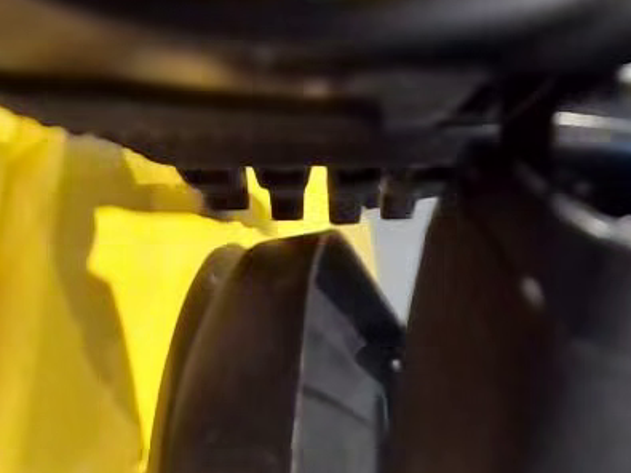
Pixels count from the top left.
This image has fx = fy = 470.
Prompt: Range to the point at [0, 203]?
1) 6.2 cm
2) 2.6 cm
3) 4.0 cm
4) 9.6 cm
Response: 4

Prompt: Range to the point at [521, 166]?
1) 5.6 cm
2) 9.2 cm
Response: 1

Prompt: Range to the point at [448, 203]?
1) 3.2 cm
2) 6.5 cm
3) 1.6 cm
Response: 2

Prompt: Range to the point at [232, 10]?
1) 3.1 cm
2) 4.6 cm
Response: 2

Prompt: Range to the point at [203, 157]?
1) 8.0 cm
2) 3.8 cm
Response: 1

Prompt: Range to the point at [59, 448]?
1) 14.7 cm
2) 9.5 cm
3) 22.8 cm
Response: 2

